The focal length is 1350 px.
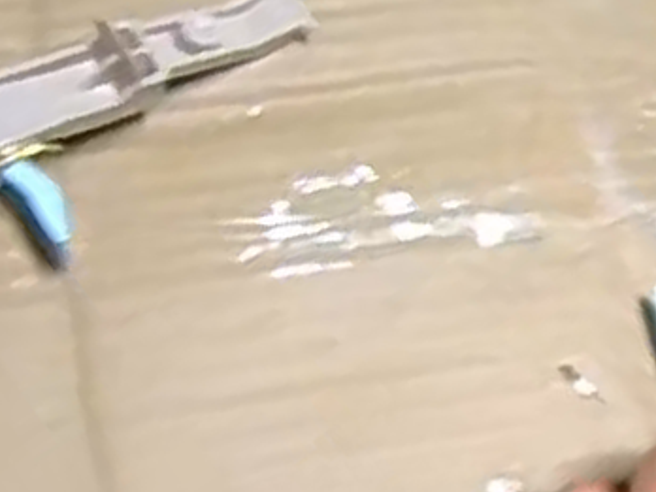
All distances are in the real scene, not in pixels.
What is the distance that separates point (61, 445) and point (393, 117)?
12.2 cm

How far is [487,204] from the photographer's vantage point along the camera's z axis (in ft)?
1.172

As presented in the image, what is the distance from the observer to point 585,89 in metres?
0.374

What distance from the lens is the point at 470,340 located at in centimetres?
34.6

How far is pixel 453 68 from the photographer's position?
37.0 cm

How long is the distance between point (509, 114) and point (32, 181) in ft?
0.426

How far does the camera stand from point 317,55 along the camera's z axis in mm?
364

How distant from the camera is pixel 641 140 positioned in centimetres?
37.1

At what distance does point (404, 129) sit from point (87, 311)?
9.7 cm

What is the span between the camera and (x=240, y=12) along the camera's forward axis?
0.352 metres

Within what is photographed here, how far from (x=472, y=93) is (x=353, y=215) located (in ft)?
0.168

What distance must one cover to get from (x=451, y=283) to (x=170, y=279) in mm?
71

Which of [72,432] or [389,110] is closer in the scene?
[72,432]

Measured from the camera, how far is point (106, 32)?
13.04 inches

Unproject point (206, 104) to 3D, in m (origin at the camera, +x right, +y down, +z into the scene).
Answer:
(-0.032, -0.037, 0.353)

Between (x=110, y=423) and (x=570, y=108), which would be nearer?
(x=110, y=423)

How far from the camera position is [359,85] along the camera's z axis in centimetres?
36.2

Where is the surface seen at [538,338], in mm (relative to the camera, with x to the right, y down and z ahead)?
(52, 23, 347)

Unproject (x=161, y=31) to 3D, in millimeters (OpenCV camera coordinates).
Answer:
(-42, -55, 341)

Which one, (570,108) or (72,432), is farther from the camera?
(570,108)
